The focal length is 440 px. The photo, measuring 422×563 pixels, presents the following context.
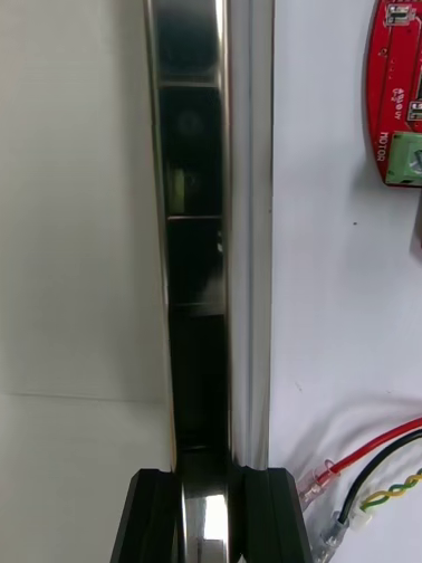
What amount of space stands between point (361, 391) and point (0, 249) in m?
0.096

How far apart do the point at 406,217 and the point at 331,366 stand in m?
0.042

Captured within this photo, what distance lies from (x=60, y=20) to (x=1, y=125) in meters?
0.024

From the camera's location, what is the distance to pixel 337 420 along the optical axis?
0.394 feet

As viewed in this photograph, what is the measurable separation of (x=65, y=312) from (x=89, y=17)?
2.50 inches

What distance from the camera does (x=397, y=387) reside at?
117 mm

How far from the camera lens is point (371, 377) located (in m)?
0.116

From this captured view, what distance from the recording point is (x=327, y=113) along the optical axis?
0.093 meters

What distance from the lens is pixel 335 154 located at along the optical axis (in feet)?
0.316

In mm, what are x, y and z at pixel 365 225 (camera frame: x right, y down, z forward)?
(35, -13, 100)

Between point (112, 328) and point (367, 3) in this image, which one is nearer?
point (367, 3)

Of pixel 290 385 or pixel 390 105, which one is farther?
pixel 290 385

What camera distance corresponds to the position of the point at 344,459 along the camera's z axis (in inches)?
4.91

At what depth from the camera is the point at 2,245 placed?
0.099m

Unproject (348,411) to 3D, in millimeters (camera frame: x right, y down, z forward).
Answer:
(37, 35, 119)

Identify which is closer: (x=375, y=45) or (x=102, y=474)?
(x=375, y=45)

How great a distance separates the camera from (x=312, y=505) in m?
0.130
